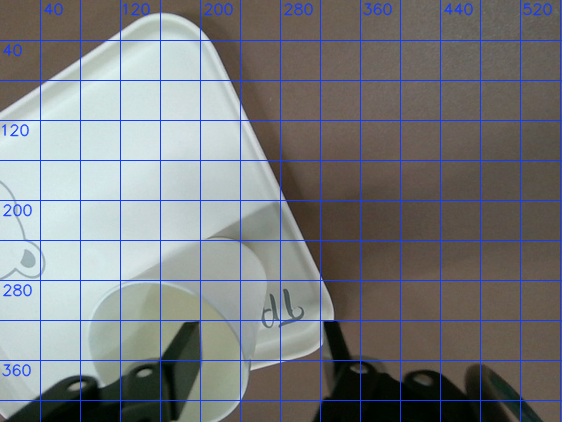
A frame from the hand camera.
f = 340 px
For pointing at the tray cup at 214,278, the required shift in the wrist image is up.
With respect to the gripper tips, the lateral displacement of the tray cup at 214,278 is 0.020 metres left.
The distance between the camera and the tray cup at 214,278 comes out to 0.155 metres.
